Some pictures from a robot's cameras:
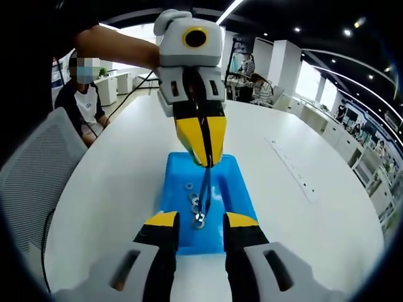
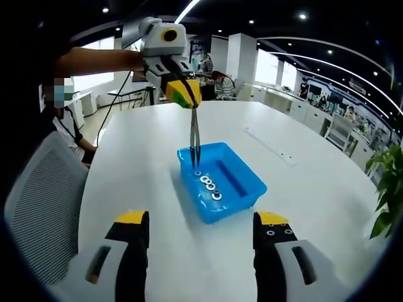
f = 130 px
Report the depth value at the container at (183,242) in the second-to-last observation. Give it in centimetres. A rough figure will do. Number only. 16
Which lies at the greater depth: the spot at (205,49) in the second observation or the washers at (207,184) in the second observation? spot at (205,49) in the second observation
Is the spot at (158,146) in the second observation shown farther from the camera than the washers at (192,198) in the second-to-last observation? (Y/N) Y
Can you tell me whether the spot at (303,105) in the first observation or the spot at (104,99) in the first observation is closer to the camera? spot at (303,105) in the first observation
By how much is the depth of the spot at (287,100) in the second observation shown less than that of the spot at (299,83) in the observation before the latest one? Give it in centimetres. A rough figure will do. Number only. 71
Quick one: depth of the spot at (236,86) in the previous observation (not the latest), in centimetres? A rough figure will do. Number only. 204
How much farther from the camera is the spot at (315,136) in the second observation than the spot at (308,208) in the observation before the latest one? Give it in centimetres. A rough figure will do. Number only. 39
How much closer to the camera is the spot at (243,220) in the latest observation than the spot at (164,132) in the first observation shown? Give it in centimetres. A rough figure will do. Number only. 17
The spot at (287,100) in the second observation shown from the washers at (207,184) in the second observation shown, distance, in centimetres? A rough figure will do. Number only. 348
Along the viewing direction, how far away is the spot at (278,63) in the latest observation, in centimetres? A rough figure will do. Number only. 415
